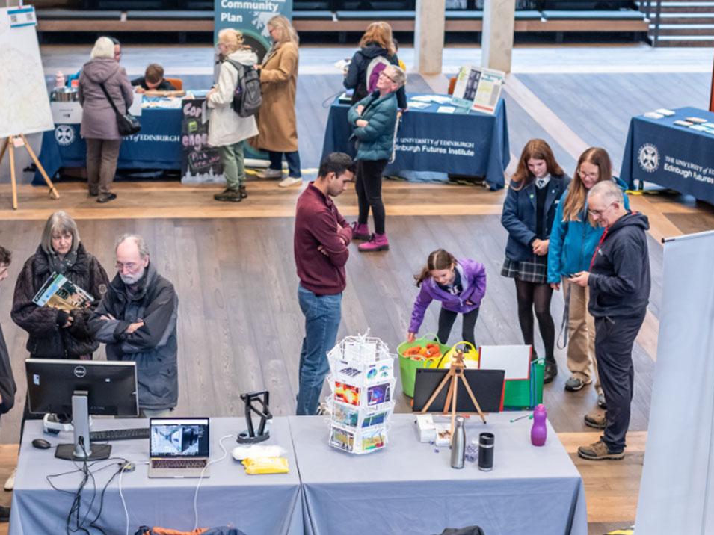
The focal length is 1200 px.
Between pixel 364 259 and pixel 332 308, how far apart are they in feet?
9.90

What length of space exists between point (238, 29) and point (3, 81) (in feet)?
8.87

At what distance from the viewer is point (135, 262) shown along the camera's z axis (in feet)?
18.4

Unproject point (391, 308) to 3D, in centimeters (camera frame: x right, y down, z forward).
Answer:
(25, 30, 862)

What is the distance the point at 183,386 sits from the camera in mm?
7386

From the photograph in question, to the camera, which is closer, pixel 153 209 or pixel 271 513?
pixel 271 513

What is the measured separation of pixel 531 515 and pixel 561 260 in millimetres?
2042

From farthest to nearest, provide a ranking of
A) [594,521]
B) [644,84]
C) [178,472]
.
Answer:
[644,84] → [594,521] → [178,472]

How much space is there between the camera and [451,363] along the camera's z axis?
5.53 m

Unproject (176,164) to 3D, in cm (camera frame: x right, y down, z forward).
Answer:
(-171, -98, 1139)

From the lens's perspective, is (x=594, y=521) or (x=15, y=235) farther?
(x=15, y=235)

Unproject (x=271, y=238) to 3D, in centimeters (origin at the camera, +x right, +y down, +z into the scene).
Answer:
(-71, -24, 997)

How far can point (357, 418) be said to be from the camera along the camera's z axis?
5.33 meters

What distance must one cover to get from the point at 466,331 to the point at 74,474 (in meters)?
2.84

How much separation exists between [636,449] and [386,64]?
15.9 ft

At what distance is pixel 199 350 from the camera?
788cm

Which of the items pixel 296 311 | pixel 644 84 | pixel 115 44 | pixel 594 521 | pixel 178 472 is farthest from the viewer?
pixel 644 84

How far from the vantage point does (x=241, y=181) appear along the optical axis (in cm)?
1096

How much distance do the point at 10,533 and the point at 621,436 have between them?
334 cm

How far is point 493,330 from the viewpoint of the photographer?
8301 mm

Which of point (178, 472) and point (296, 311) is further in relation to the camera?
point (296, 311)

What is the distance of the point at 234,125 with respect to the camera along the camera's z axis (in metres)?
10.7

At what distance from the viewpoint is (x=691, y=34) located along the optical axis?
773 inches
